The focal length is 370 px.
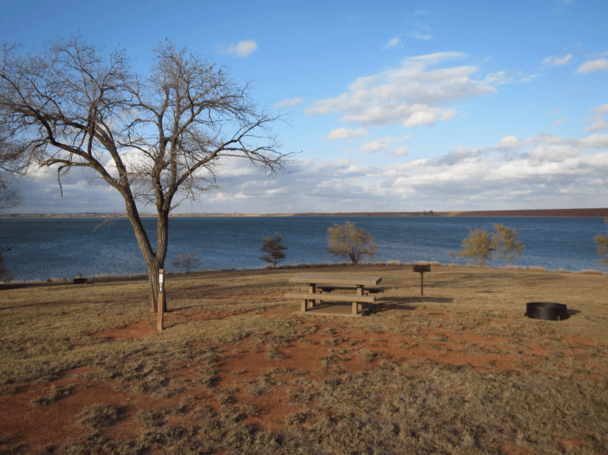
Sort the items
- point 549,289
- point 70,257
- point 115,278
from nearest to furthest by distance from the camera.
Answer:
point 549,289 < point 115,278 < point 70,257

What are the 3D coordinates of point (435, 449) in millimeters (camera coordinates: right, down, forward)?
(1147, 1936, 3258)

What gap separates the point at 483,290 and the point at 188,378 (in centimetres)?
1277

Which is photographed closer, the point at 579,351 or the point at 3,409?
the point at 3,409

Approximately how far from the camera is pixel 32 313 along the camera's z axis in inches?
370

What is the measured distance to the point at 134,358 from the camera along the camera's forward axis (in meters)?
5.71

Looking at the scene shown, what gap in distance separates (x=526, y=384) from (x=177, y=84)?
8894 millimetres

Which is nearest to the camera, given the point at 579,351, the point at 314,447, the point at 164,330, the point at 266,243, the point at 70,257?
the point at 314,447

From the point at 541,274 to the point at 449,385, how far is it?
2007 cm

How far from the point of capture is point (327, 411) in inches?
156

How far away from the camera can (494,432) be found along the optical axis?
3553mm

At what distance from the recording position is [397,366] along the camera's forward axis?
5336 millimetres

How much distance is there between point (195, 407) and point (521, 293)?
12.9m

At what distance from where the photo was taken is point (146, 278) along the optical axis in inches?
909

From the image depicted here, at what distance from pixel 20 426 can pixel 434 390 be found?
4402mm

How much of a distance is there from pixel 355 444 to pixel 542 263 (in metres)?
47.2

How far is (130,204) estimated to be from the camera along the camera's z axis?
30.0ft

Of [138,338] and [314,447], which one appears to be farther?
[138,338]

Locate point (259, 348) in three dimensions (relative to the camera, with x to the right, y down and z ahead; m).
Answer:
(-0.74, 2.02, 6.23)

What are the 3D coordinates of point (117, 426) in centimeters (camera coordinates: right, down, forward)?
(-182, 194, 365)

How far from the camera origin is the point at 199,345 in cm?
640

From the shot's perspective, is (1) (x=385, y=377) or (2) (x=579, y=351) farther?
(2) (x=579, y=351)

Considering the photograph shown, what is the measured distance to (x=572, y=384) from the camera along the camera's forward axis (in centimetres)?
469
